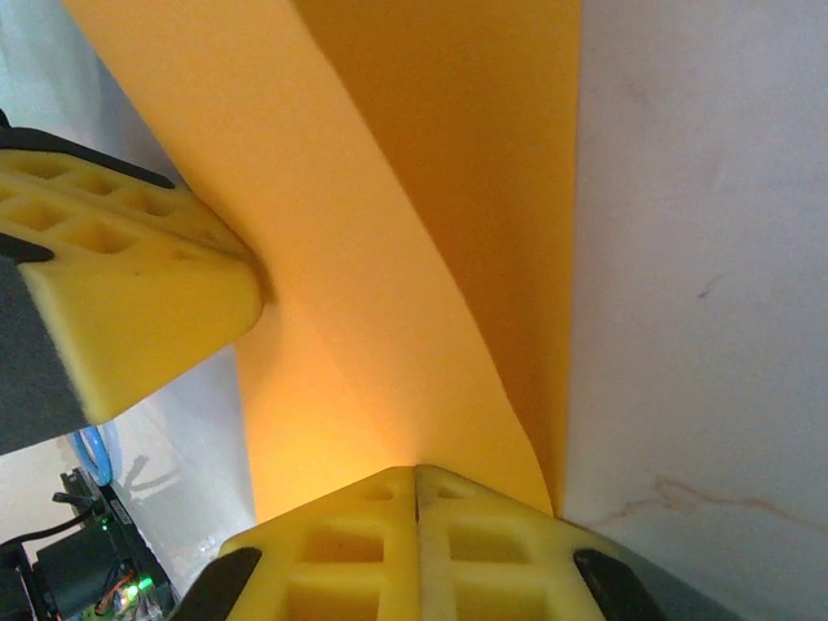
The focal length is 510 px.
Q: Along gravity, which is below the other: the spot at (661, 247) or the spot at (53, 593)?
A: The spot at (661, 247).
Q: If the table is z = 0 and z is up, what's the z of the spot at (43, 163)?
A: ~3.1 cm.
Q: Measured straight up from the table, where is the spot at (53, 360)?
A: ~4.4 cm.
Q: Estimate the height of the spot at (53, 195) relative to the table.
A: ~3.3 cm.
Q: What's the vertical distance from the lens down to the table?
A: ~5.2 cm.
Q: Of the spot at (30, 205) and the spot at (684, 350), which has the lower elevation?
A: The spot at (684, 350).
